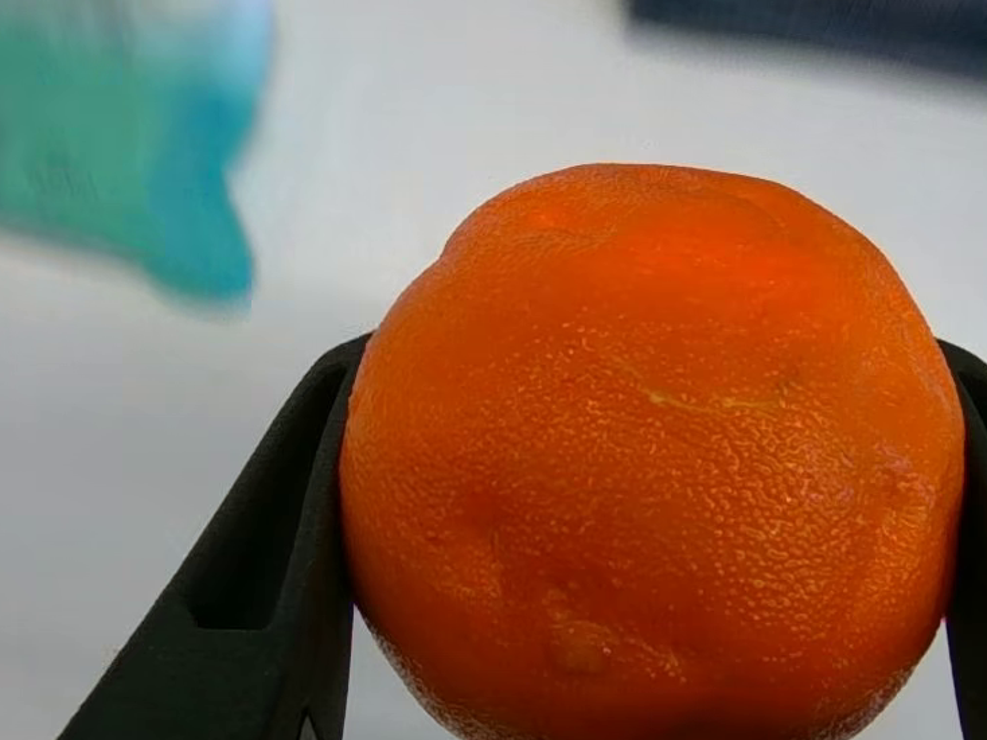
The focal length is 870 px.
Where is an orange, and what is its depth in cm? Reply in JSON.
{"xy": [651, 468], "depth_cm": 7.8}
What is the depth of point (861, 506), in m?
0.080
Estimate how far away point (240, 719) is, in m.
0.072
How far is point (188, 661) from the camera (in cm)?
7.7
